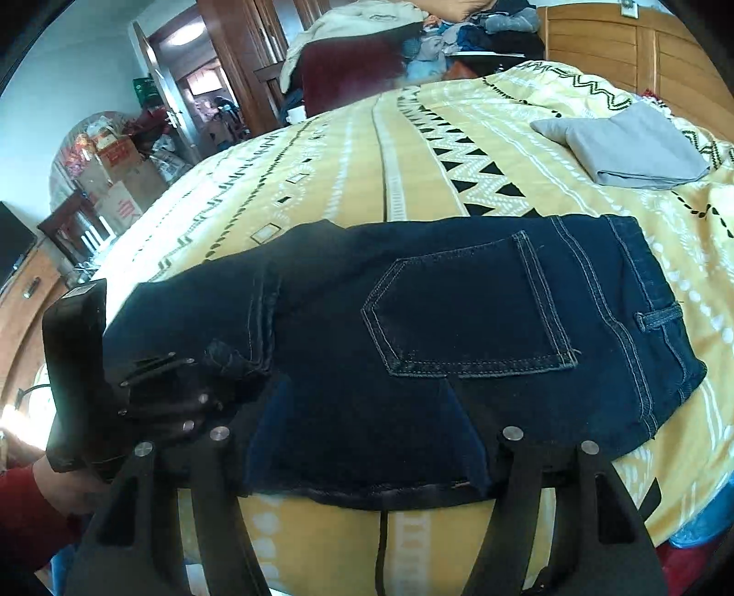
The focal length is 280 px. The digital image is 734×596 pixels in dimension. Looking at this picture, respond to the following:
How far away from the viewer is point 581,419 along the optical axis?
11.2 cm

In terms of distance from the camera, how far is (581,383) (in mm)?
126

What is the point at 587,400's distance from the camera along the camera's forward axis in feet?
0.386

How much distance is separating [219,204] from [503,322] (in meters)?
0.563

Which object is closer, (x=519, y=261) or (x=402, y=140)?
(x=519, y=261)

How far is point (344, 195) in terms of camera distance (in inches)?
14.88

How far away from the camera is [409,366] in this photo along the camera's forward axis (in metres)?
0.169

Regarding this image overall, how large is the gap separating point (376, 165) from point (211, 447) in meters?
0.464

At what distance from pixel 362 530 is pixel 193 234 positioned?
0.513 m

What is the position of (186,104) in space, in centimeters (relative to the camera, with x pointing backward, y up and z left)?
(-160.3, 174.3, 154.4)

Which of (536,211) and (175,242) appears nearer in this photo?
(536,211)

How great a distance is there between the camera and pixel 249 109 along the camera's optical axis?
5.268ft

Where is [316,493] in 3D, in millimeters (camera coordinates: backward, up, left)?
(-125, -101, 26)

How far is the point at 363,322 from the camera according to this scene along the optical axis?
7.75 inches

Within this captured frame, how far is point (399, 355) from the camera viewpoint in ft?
0.574

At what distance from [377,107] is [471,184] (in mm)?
780

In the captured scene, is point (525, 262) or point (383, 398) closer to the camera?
point (383, 398)

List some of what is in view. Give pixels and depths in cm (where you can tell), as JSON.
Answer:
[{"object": "folded grey garment", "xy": [629, 151]}, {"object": "wooden headboard", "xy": [642, 41]}, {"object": "yellow patterned bed", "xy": [367, 160], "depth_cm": 45.7}]
